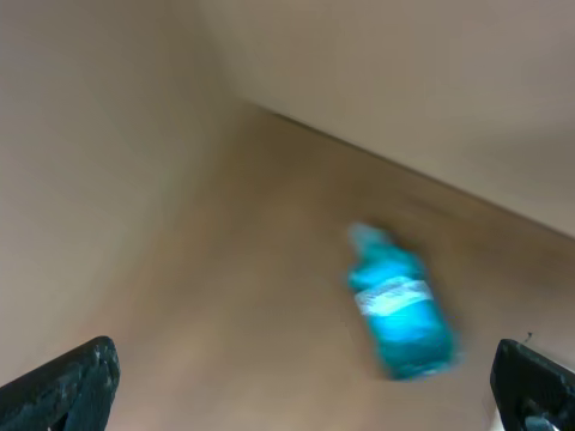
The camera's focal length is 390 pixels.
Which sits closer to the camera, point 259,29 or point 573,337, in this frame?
point 573,337
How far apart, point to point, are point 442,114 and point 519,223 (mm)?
170
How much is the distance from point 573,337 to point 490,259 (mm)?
110
